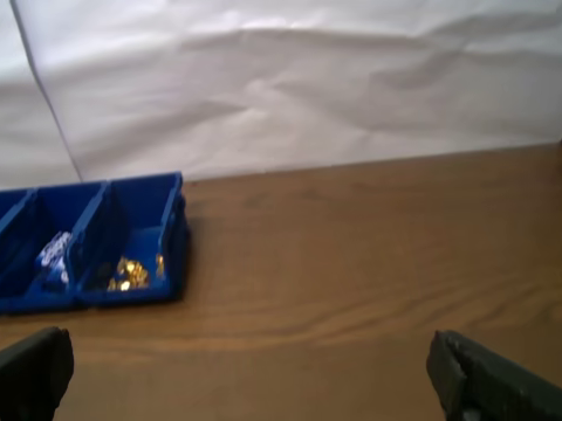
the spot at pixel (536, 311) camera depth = 0.376 metres.
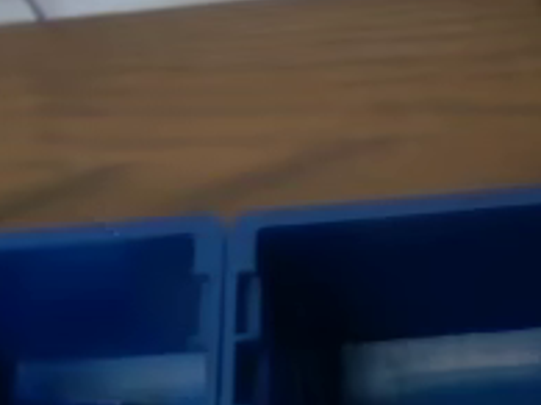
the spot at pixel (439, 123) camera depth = 0.307 metres.
